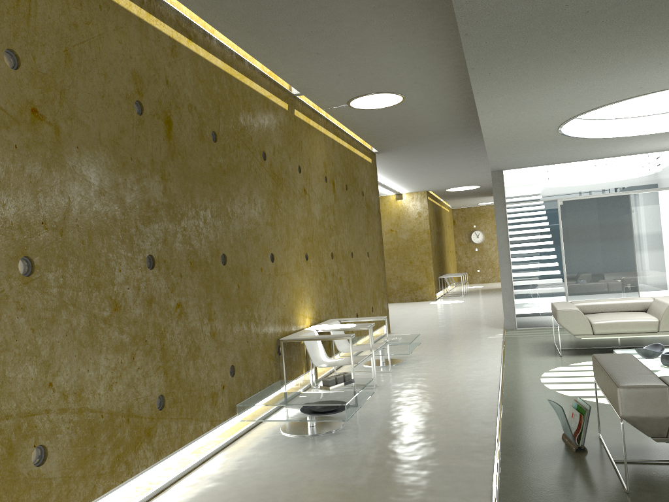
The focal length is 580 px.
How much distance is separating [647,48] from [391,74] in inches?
103

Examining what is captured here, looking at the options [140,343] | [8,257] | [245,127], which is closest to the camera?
[8,257]

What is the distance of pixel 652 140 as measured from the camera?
8131 mm

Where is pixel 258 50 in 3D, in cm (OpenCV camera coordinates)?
(-68, -179, 517)

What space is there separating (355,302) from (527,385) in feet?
10.7

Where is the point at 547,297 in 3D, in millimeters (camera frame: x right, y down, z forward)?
(3538, 766, 9640)

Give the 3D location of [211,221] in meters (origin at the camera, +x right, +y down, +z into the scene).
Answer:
(-0.96, -0.23, 4.53)

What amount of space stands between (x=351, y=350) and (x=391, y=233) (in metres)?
12.5

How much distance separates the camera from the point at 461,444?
161 inches

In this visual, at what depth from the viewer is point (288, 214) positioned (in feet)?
20.2

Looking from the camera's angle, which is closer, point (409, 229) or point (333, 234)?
point (333, 234)

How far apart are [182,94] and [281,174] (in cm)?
189

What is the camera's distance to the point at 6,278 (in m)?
2.65

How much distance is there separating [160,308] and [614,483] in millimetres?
2901

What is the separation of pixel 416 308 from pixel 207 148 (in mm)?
11442

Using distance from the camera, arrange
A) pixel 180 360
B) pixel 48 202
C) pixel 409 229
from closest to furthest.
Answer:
pixel 48 202 → pixel 180 360 → pixel 409 229

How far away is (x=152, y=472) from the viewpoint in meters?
3.62

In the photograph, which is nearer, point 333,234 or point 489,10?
point 489,10

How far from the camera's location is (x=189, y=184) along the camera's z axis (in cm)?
426

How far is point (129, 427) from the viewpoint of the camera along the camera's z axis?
338 centimetres

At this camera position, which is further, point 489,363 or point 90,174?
point 489,363

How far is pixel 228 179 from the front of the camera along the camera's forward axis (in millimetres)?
4887

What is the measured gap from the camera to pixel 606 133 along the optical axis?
24.7 feet
